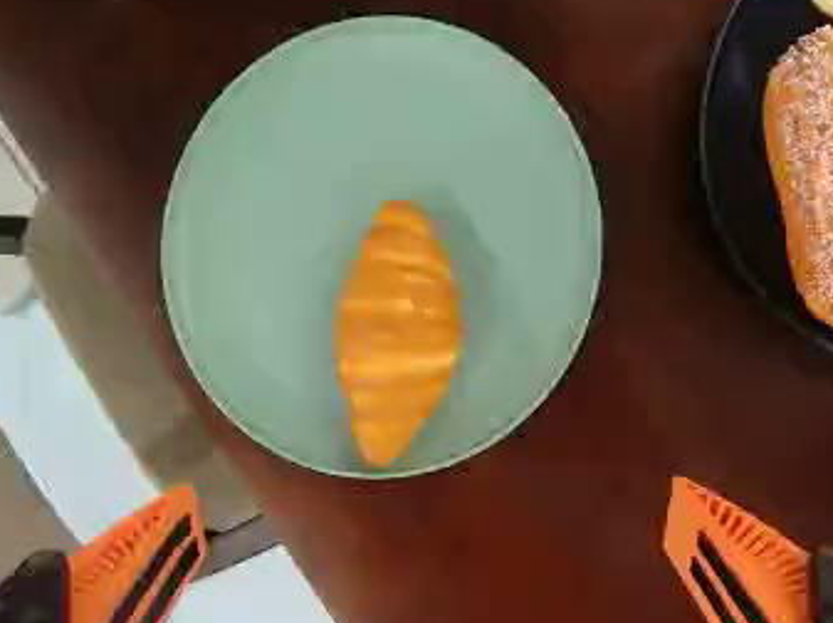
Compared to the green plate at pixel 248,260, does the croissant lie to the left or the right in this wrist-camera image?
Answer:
Right.
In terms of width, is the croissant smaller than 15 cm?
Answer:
Yep.
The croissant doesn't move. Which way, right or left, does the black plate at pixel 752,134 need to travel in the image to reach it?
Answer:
Left.
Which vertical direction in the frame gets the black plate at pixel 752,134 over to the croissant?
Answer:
Down.
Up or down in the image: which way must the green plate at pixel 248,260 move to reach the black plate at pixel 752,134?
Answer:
Up.
